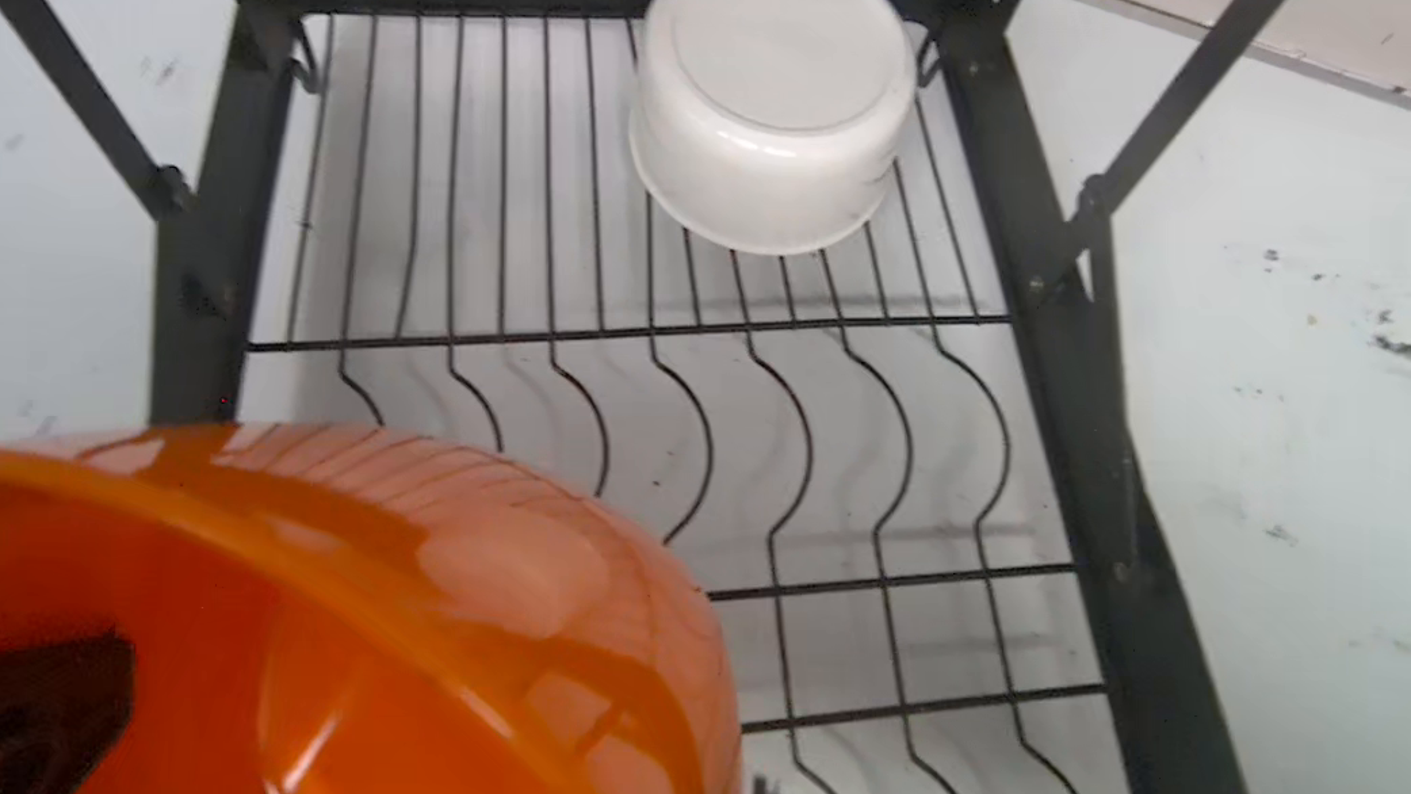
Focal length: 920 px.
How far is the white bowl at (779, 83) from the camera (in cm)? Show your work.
Actual span ≈ 9.6 cm
Edge pixels: (638, 75), (905, 125)
Span in pixels = √((905 - 638)² + (125 - 75)²) = 272 px
Depth = focal length · actual span / span in pixels = 920 · 9.6 / 272 = 32.5 cm
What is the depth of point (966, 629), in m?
0.297
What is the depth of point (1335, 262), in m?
0.410
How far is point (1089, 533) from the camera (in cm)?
29.9
